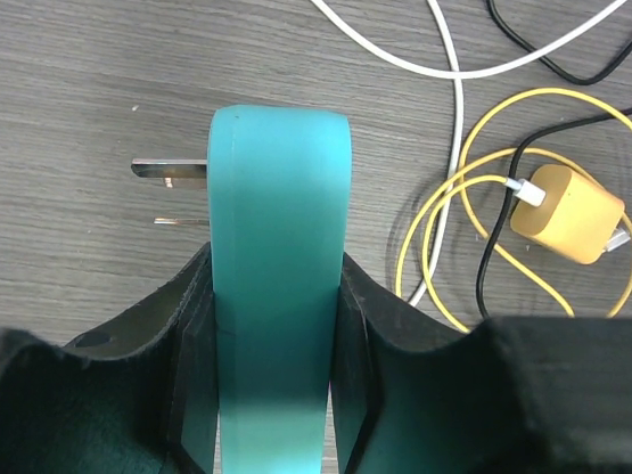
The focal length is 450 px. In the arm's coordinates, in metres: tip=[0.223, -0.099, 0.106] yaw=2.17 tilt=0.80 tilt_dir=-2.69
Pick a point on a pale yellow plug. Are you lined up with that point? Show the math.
Pale yellow plug: at (575, 220)
Spot straight below the gripper: (274, 257)
Gap right in the image ~ 0.170 m
Gap up in the image ~ 0.001 m
Image right, in the arm's axes = (cos(yaw), sin(yaw)) = (cos(2.17), sin(2.17)) = (-0.564, 0.826)
Image up, in the arm's axes = (-sin(yaw), cos(yaw)) = (-0.826, -0.564)
Move = gap right * image right + gap up * image up = 0.170 * (-0.564, 0.826) + 0.001 * (-0.826, -0.564) = (-0.097, 0.140) m
New position = tip + move = (0.223, -0.099) + (-0.097, 0.140) = (0.126, 0.041) m
Distance to move = sqrt((-0.097)**2 + 0.140**2) = 0.170 m
Lined up (within 0.02 m)? 0.170 >= 0.02, so no
